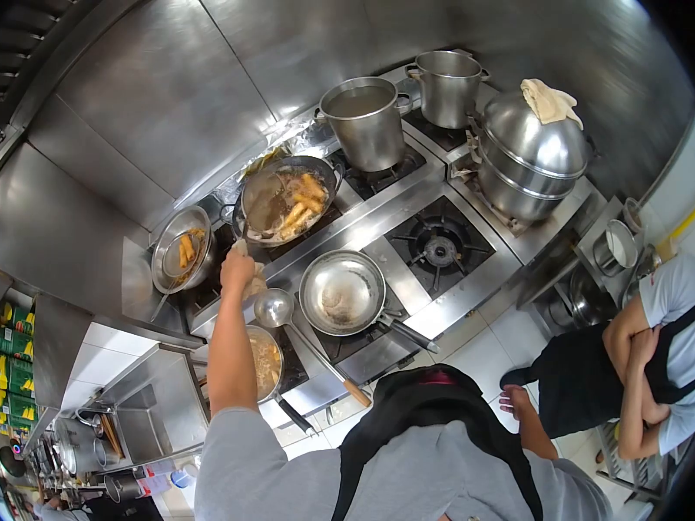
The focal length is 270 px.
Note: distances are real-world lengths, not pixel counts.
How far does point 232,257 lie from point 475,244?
0.793 m

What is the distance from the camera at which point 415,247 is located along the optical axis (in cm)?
97.0

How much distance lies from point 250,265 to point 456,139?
0.928m

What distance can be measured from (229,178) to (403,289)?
78.4cm

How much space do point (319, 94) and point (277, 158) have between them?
1.205ft

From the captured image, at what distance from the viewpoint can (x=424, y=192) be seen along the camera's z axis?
98.2cm

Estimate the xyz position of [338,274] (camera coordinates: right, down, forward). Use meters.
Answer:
(-0.032, 0.048, 0.931)

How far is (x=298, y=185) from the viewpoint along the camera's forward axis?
3.068 ft

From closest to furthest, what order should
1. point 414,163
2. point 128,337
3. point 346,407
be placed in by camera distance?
point 128,337, point 414,163, point 346,407

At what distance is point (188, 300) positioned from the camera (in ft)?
3.183

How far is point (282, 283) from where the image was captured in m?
0.999

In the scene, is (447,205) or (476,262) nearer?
(476,262)

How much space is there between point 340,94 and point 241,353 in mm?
850

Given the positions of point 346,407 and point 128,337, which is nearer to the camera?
point 128,337

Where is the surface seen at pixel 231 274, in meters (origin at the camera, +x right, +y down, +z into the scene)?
(-0.253, 0.030, 0.547)

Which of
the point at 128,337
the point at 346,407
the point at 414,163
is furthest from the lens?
the point at 346,407

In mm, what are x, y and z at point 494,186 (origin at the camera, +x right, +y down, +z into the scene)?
(540, -269, 843)

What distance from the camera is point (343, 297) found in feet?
2.982

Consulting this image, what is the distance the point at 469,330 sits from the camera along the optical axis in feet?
5.041

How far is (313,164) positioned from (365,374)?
0.775 metres

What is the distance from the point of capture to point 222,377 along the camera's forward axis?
392 mm

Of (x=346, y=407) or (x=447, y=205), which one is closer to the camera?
(x=447, y=205)

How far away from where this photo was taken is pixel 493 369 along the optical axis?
1.320 meters
